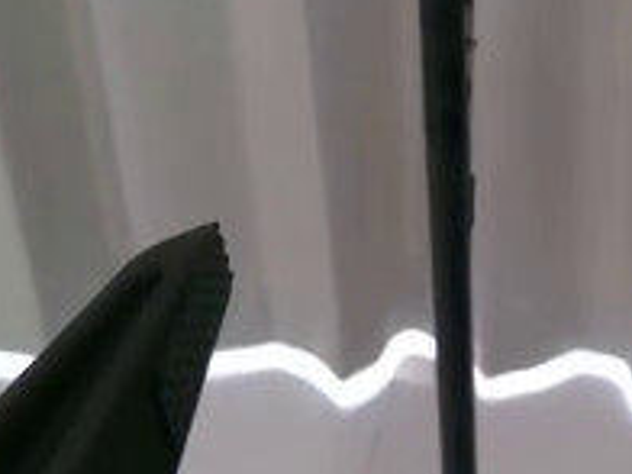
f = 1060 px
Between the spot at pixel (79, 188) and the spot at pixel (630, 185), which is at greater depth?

spot at pixel (79, 188)

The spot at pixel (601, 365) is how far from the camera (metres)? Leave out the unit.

1.21

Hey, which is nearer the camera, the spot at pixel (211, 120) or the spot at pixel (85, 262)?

spot at pixel (211, 120)

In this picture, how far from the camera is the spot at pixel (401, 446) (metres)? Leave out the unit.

1.16

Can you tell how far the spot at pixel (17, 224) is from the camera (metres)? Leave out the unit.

1.30

